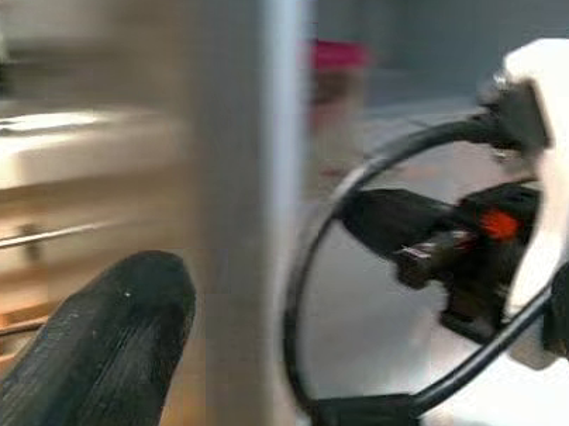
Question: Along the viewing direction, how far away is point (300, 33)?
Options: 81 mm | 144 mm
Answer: 144 mm

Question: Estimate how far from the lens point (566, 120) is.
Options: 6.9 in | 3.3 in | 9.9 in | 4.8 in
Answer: 6.9 in

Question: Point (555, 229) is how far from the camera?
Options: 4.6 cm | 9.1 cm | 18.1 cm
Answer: 18.1 cm

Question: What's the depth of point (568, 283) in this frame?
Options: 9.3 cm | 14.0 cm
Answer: 9.3 cm

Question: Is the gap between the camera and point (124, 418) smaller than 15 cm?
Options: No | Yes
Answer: Yes

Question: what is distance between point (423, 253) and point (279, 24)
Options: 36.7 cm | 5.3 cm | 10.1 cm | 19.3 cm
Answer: 10.1 cm

